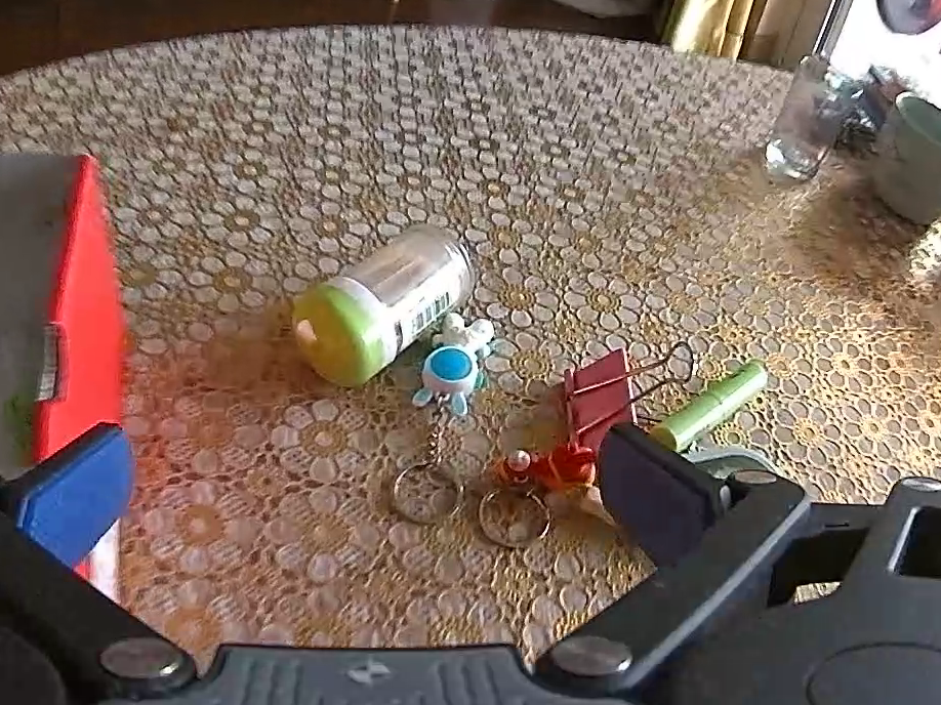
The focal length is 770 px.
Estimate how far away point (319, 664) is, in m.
0.061
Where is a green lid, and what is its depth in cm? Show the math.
Location: (343, 340)
Edges: (307, 291), (374, 375)
Apparent span = sqrt((374 - 307)**2 + (375 - 291)**2) = 107 px
True span ~ 4.5 cm
Distance from the camera = focal length * true span / apparent span = 770 * 4.5 / 107 = 32.4 cm
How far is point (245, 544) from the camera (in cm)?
27.9
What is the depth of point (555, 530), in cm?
29.4
